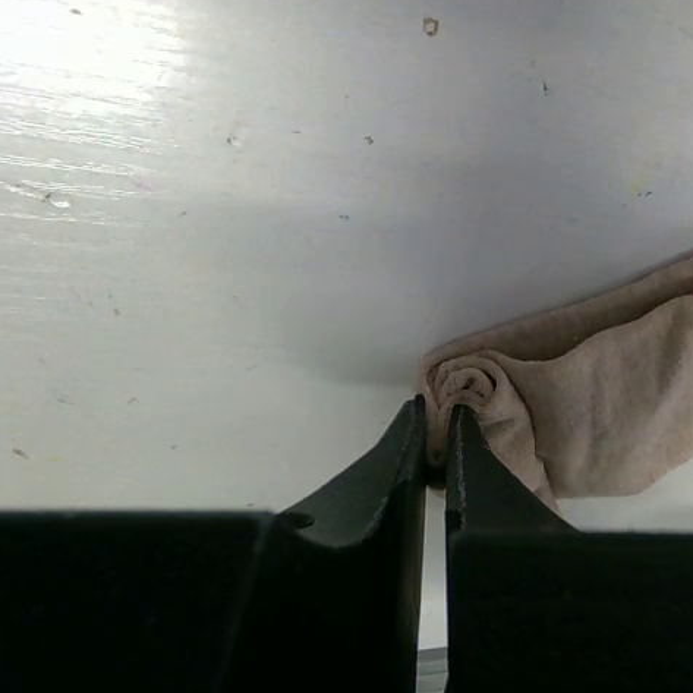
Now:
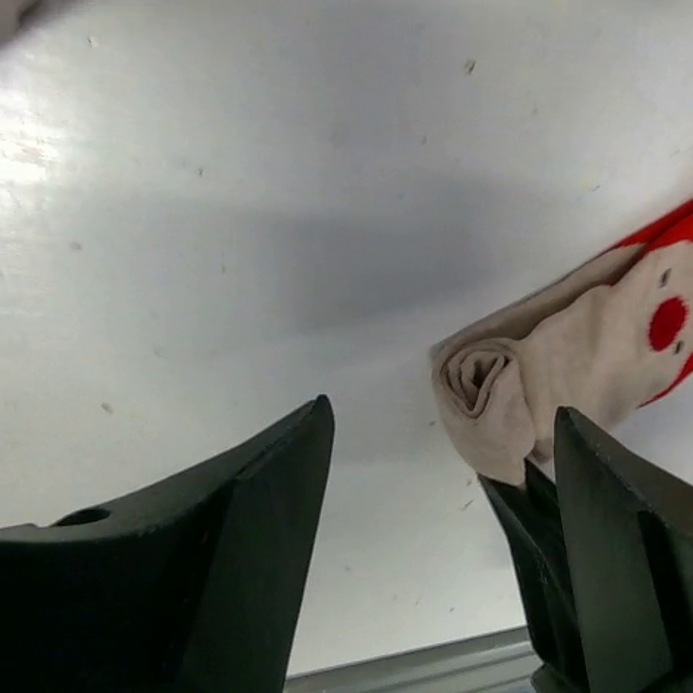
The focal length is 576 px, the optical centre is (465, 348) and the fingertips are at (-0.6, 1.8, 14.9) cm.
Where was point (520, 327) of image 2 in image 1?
[546, 341]
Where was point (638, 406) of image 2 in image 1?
out of view
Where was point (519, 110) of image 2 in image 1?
[525, 85]
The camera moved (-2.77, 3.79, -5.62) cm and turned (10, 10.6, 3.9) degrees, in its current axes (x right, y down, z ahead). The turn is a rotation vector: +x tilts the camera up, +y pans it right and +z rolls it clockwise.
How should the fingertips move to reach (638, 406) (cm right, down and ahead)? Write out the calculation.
Same point in image 1: out of view, so can't triangulate
Estimated depth ≈ 25.1 cm
Right of the camera = (x - centre x) · depth / focal length = (638 - 465) · 25.1 / 576 = 7.5 cm
Down from the camera = (y - centre y) · depth / focal length = (406 - 348) · 25.1 / 576 = 2.5 cm
Offset = (right, down, depth) - fingertips = (7.5, 2.5, 25.1) - (-0.6, 1.8, 14.9) = (8.1, 0.7, 10.2) cm
Would the fingertips close on that exact spot? no
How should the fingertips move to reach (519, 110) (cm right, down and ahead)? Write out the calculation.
Same point in image 1: (525, 85)
Lens distortion: small
With the camera's turn undone = (525, 85) rotated by (-10, -10.6, -3.9) degrees = (404, 199)
Shift in x = 404 - 519 = -115 px
Pixels from centre = 404 - 465 = -61 px
Depth = (focal length · move right - pixels from centre · move ahead) / shift = (576 · (-2.77) - (-61) · (-5.62)) / (-115) = (-1595.52 - 342.82) / (-115) = -1938.34 / (-115) = 16.9 cm
Right of the camera = (x - centre x) · depth / focal length = (519 - 465) · 16.9 / 576 = 1.6 cm
Down from the camera = (y - centre y) · depth / focal length = (110 - 348) · 16.9 / 576 = -7.0 cm
Offset = (right, down, depth) - fingertips = (1.6, -7.0, 16.9) - (-0.6, 1.8, 14.9) = (2.2, -8.8, 2.0) cm
Would the fingertips close on that exact spot? no
